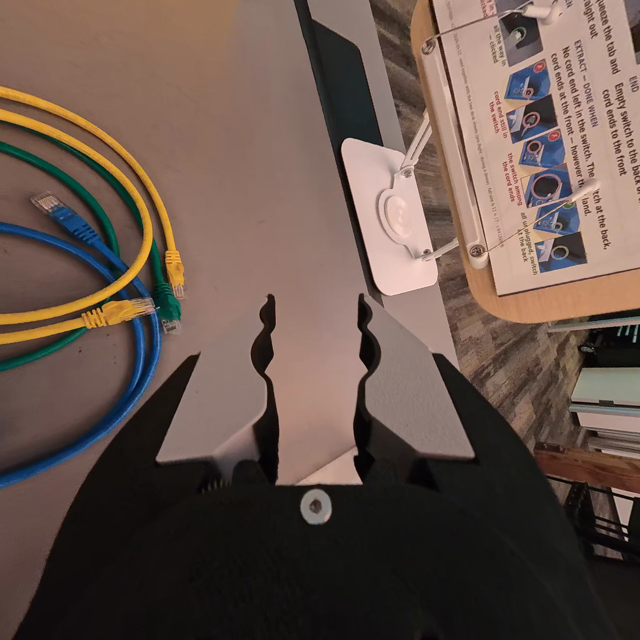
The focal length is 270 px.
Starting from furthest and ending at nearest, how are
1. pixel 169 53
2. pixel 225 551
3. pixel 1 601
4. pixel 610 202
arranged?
pixel 169 53 > pixel 610 202 > pixel 1 601 > pixel 225 551

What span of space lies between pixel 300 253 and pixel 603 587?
0.819 m

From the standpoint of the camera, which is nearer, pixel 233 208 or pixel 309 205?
pixel 233 208

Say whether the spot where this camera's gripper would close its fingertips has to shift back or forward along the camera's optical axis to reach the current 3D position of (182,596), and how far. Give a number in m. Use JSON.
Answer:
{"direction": "back", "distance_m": 0.114}

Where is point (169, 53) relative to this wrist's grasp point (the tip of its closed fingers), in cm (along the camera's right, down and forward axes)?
(-13.6, -23.2, 9.1)

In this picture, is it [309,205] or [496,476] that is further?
[309,205]

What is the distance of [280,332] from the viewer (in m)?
0.273

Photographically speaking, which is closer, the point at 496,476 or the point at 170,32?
the point at 496,476

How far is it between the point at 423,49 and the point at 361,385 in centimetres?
32.4

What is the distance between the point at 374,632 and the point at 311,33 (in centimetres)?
53.8

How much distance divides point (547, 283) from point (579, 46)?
0.180 m

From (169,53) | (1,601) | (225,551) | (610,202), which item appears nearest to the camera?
(225,551)

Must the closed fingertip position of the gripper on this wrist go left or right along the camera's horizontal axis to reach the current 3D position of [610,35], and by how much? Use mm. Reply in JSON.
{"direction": "right", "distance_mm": 215}

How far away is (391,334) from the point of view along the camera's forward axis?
104 mm

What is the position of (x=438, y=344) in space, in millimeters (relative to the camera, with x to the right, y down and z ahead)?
(193, 39, 438)

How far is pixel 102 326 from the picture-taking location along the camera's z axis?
0.623ft

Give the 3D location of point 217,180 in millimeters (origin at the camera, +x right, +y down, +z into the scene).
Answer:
(-97, -133, 256)

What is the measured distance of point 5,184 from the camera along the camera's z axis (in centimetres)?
17.2

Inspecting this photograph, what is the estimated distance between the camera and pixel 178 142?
0.239 m

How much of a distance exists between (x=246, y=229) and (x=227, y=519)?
25.8 cm

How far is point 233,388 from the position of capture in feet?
0.266

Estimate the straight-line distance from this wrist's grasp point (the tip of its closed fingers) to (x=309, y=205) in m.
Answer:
0.206

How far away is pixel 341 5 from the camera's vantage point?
0.410 m

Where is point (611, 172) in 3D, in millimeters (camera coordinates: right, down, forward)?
(225, -114, 207)

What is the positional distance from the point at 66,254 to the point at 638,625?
3.293ft

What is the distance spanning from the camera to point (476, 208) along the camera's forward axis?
245 mm

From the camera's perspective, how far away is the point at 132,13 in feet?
0.758
